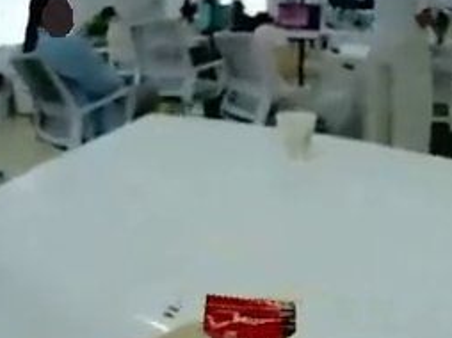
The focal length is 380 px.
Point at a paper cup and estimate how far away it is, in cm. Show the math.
Location: (296, 132)
Edges: (297, 111), (297, 159)
Size in the image = 159 - 111 = 48 px
Real size ≈ 9.1 cm
Depth = focal length · real size / size in the image = 380 · 9.1 / 48 = 72.0 cm
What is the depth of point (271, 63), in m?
2.079
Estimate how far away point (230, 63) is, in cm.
223.6
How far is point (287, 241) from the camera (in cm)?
47.7
